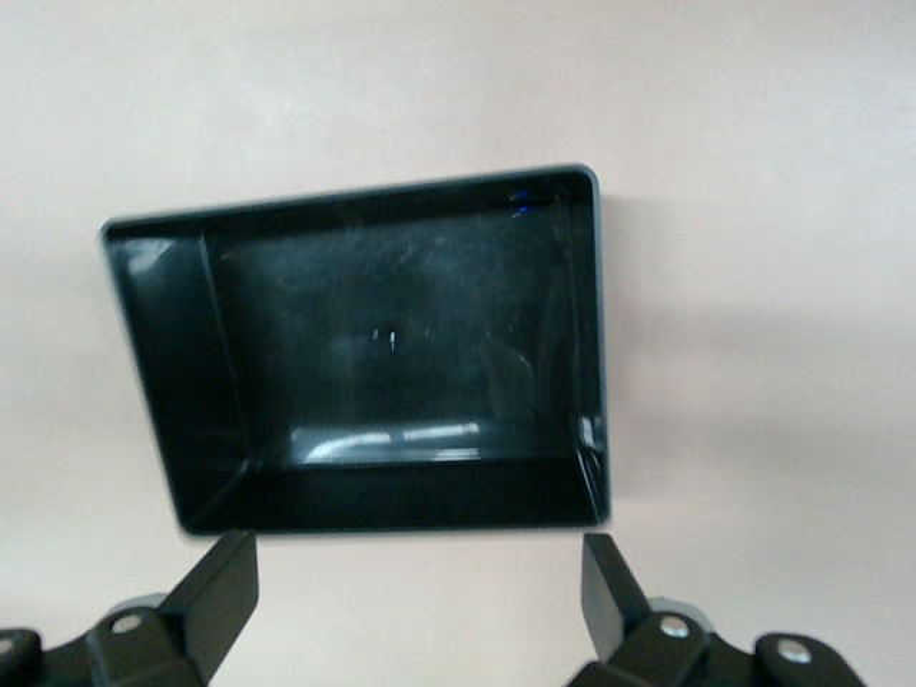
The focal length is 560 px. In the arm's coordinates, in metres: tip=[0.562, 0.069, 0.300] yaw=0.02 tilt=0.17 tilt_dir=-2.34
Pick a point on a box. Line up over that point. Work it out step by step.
Box: at (364, 361)
Where the gripper would land: (488, 336)
Error right in the picture ≈ -0.102 m
Error up in the picture ≈ -0.022 m
Picture right, in the arm's axes = (cos(yaw), sin(yaw)) = (cos(0.02), sin(0.02)) = (1.000, 0.020)
Picture up, in the arm's axes = (-sin(yaw), cos(yaw)) = (-0.020, 1.000)
Move = error right × picture right + error up × picture up = -0.102 × (1.000, 0.020) + (-0.022) × (-0.020, 1.000) = (-0.102, -0.024) m
Target = tip + move = (0.562, 0.069) + (-0.102, -0.024) = (0.460, 0.045) m
Length of the move = √((-0.102)² + (-0.024)²) = 0.105 m
Lined up before moving (within 0.02 m)? 0.105 ≥ 0.02, so no
